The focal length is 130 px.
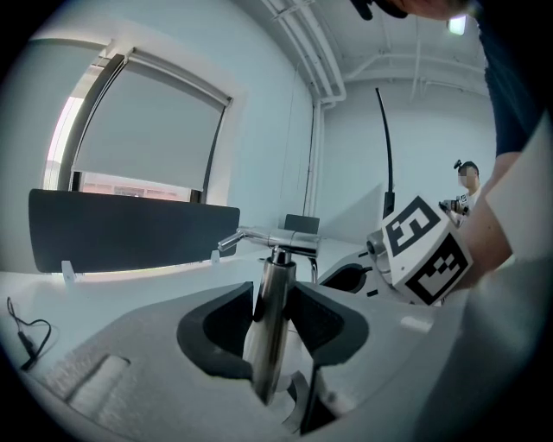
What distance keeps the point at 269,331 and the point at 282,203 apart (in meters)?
1.033

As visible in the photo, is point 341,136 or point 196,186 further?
point 341,136

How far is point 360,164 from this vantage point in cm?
136.0

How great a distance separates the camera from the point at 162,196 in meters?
0.603

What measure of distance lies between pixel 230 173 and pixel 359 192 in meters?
1.442

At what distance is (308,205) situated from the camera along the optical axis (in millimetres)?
1484

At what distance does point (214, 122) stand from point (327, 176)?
1364mm

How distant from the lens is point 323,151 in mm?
1548

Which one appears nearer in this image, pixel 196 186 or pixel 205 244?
pixel 205 244

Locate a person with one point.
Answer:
(467, 177)

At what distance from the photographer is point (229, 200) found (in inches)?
25.55

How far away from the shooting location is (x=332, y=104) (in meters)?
1.412

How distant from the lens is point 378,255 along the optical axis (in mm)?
117

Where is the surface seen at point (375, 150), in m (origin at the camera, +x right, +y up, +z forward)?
(1.238, 0.852, 1.266)

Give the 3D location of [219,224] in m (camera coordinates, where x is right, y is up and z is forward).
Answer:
(-0.236, -0.020, 0.533)

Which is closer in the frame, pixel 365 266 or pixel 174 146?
pixel 365 266

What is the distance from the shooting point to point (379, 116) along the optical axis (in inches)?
46.97

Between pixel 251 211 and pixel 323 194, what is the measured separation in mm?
1113
